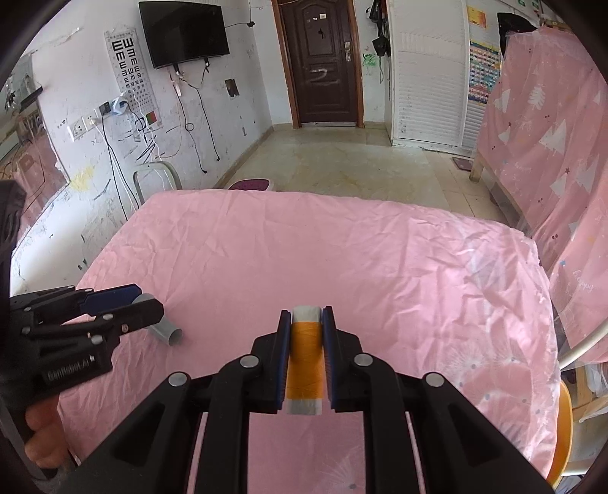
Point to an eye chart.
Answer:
(131,72)

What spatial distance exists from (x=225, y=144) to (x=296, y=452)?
2107 mm

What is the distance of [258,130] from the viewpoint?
233.7 cm

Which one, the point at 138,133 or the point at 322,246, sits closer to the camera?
the point at 322,246

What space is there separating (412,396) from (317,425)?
0.079 m

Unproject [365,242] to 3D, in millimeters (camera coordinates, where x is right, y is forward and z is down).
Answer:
(55, 204, -15)

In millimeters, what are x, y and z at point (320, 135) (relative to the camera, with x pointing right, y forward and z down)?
(189, 2406, -1425)

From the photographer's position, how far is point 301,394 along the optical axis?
9.6 centimetres

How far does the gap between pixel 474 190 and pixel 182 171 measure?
2190mm

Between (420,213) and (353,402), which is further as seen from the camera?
(420,213)

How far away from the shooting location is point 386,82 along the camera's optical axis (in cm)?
182.4

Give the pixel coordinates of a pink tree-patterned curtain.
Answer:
(543,125)

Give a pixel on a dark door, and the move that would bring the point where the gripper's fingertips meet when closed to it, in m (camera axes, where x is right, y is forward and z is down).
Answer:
(323, 61), offset (0.220, 1.844, -2.329)

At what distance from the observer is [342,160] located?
1921mm

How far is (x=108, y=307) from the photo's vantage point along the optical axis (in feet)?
0.435

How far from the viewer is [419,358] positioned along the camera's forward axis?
13.0cm

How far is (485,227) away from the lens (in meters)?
0.195

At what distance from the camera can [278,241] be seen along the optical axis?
22.5 cm

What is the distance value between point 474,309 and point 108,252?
44.6cm

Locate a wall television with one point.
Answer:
[184, 32]

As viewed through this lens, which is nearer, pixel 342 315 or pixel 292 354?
pixel 292 354

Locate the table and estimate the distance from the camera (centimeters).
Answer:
(380, 266), 18.5 centimeters
